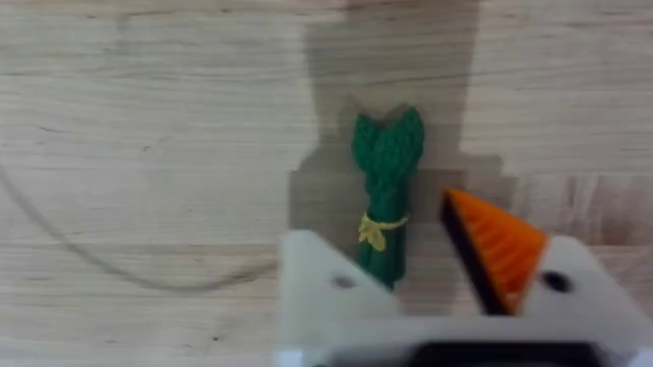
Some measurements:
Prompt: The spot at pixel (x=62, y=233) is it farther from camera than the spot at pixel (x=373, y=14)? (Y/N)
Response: Y

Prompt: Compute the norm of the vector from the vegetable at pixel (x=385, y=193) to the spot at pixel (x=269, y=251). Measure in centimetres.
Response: roughly 8.0 cm

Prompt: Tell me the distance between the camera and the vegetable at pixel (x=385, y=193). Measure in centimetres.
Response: roughly 17.6 cm

